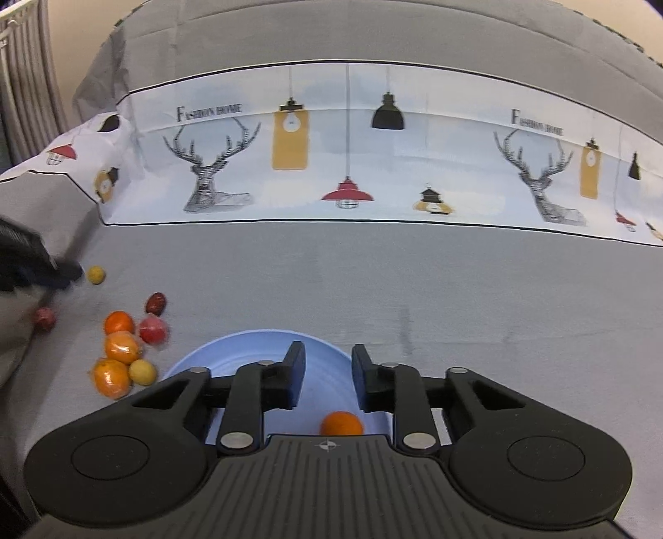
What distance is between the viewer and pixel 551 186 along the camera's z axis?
0.479 meters

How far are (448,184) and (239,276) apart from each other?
1.233ft

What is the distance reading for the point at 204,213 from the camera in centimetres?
47.1

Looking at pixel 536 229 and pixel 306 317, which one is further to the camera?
pixel 536 229

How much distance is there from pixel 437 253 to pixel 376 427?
0.806 feet

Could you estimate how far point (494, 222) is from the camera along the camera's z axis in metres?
0.433

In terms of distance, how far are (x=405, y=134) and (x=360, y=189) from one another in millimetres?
128

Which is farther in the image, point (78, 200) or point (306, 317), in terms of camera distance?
point (78, 200)

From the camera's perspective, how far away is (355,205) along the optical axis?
0.469m

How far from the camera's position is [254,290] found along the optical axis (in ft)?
1.141

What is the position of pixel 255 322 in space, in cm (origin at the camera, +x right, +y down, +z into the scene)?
(-7.7, 4.5, 31.4)

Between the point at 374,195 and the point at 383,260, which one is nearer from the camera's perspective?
the point at 383,260

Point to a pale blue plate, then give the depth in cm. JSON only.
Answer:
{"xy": [249, 353], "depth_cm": 27.3}

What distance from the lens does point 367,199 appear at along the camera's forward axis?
0.479 m

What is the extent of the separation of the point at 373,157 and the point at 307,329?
337mm

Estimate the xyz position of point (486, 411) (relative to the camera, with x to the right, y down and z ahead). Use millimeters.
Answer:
(39, 33, 65)

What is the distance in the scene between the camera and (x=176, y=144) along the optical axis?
0.506 m

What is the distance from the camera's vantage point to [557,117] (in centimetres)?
42.2
